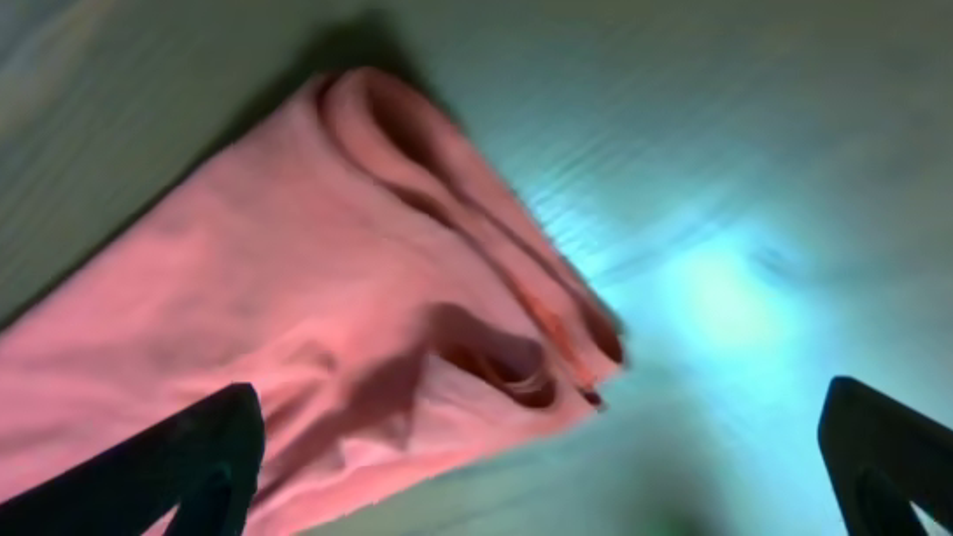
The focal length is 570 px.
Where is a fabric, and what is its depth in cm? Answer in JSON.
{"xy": [344, 275], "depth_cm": 21.3}
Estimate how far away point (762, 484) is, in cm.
25.0
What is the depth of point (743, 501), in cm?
25.6
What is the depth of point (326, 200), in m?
0.20
